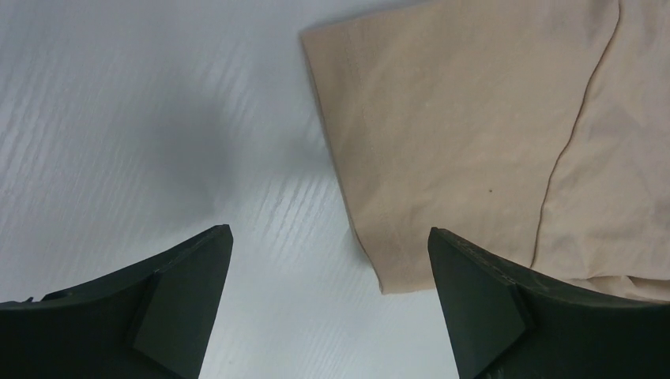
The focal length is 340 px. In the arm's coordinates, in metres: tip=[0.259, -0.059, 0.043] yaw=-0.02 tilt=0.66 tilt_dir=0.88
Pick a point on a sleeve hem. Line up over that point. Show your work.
Sleeve hem: at (371, 197)
Going straight down, the gripper lands at: (298, 202)
Offset right in the image ≈ 0.046 m
Offset up in the image ≈ -0.005 m
Image right, in the arm's axes = (cos(yaw), sin(yaw)) = (cos(-0.02), sin(-0.02)) = (1.000, -0.020)
Image up, in the arm's axes = (-sin(yaw), cos(yaw)) = (0.020, 1.000)
Move = offset right * image right + offset up * image up = 0.046 * (1.000, -0.020) + (-0.005) * (0.020, 1.000) = (0.046, -0.006) m
New position = tip + move = (0.259, -0.059) + (0.046, -0.006) = (0.305, -0.065) m
Length of the move = sqrt(0.046^2 + (-0.006)^2) = 0.046 m
Lined up to begin with (within 0.02 m)? 0.046 >= 0.02, so no
